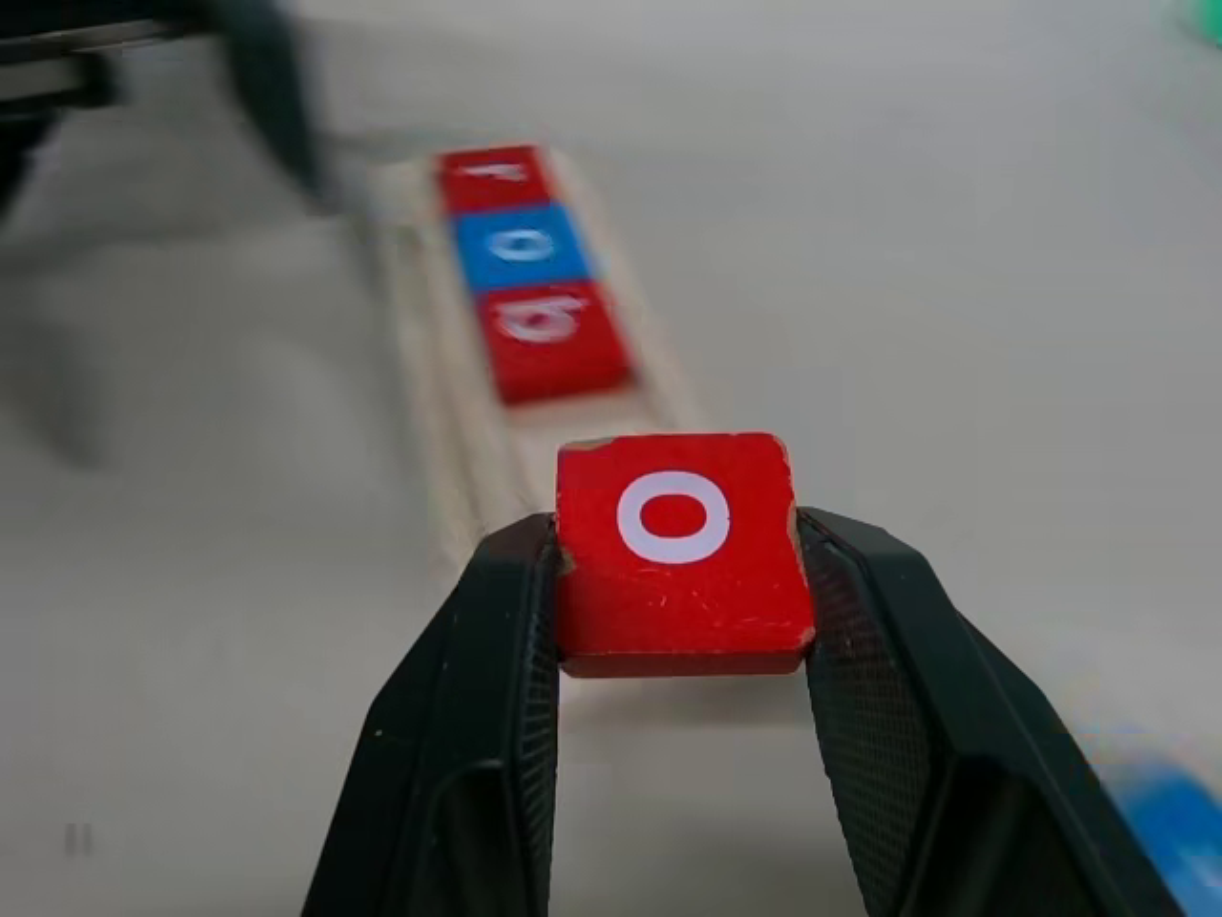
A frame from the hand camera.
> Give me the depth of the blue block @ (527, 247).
About 17.7 centimeters.
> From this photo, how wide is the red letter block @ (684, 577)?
About 2.8 centimeters.
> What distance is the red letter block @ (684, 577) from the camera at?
About 8.7 centimeters.
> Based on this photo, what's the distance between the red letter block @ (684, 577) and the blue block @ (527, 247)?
About 11.3 centimeters.
